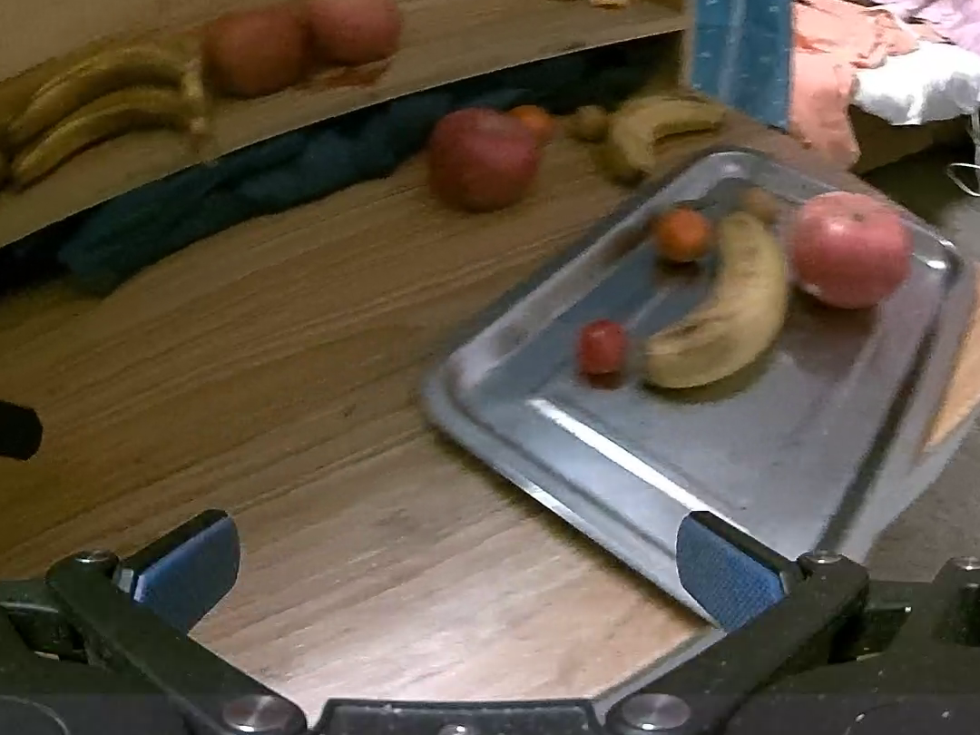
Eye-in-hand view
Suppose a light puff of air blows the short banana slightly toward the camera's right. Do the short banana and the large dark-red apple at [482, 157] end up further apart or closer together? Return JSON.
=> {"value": "further apart"}
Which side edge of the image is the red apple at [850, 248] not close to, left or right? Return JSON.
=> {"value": "left"}
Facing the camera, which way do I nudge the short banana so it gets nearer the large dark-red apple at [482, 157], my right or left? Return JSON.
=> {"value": "right"}
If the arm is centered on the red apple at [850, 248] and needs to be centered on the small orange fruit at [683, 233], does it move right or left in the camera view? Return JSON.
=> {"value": "left"}
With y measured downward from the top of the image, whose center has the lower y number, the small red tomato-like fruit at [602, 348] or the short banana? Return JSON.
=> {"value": "the short banana"}
